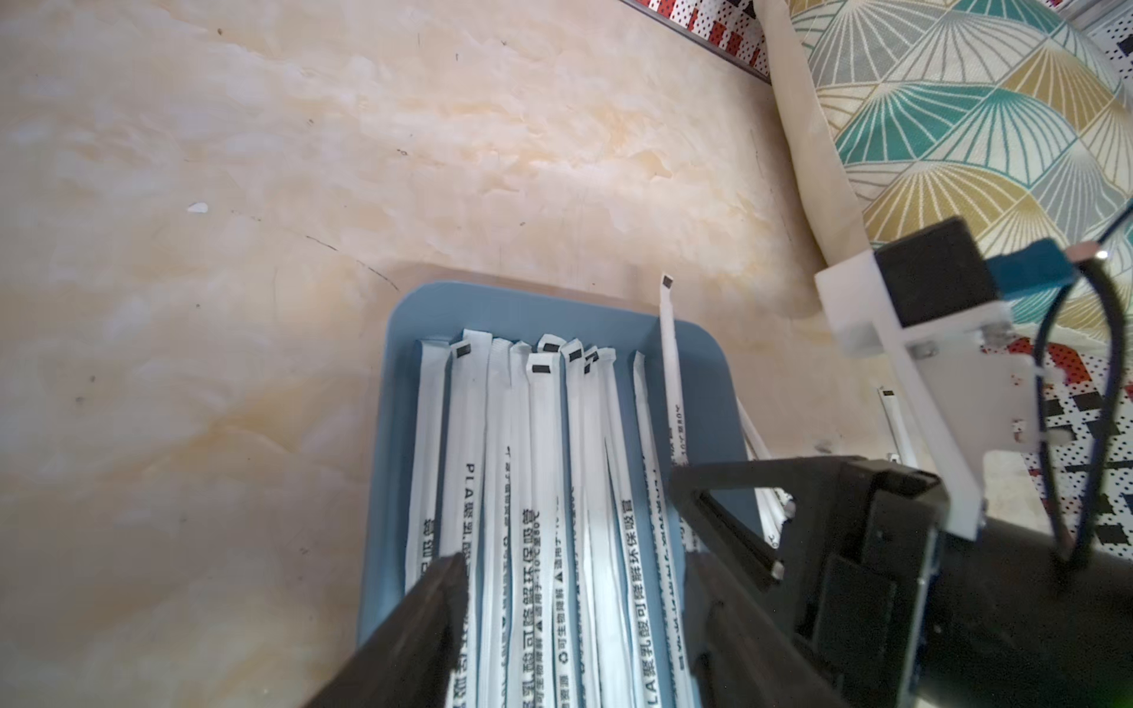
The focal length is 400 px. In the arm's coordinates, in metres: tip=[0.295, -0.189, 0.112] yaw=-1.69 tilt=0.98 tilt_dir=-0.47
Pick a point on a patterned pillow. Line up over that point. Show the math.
Patterned pillow: at (973, 101)
Going straight down, the gripper lands at: (473, 562)
Gap right in the image ~ 0.303 m
Gap up in the image ~ 0.281 m
Image right, in the arm's axes = (cos(yaw), sin(yaw)) = (cos(-1.69), sin(-1.69)) = (-0.119, -0.993)
Image up, in the arm's axes = (-sin(yaw), cos(yaw)) = (0.993, -0.119)
Move = gap right * image right + gap up * image up = 0.303 * (-0.119, -0.993) + 0.281 * (0.993, -0.119) = (0.243, -0.334) m
Target = tip + move = (0.295, -0.189) + (0.243, -0.334) = (0.538, -0.523) m
Length of the move = sqrt(0.243**2 + (-0.334)**2) = 0.413 m
Already lined up (within 0.02 m)? 0.413 >= 0.02, so no
